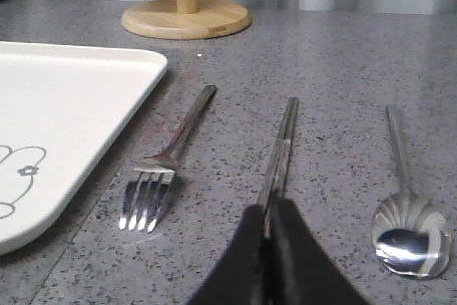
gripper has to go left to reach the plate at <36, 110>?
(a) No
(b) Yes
b
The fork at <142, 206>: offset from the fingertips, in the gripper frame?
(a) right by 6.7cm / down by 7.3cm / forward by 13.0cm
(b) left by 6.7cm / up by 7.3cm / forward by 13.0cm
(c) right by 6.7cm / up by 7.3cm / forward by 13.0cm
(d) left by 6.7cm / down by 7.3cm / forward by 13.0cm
d
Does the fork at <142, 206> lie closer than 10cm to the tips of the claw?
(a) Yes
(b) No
b
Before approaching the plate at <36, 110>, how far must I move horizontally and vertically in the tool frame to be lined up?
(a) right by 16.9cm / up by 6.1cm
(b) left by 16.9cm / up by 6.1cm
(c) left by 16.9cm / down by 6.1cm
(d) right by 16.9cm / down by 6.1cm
c
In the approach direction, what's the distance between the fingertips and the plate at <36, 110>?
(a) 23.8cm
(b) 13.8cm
a
